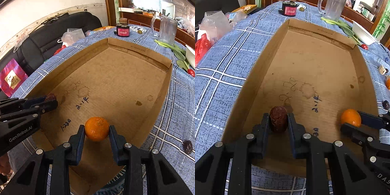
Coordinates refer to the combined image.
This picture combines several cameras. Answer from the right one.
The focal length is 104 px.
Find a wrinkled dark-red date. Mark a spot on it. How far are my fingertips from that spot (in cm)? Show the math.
Where the fingertips would meet: at (278, 115), depth ≈ 13.1 cm
Wrinkled dark-red date: at (278, 119), depth ≈ 11.2 cm
Forward = object depth - fingertip depth = 11.2 - 13.1 = -1.9 cm
Right of the fingertips ≈ 0.0 cm
Down from the fingertips ≈ -0.1 cm
Total distance = sqrt(forward^2 + right^2 + down^2) = sqrt((-1.9)^2 + 0.0^2 + (-0.1)^2) = 1.9 cm
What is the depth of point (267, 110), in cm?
13.9
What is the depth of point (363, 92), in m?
0.160
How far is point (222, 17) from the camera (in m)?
0.505
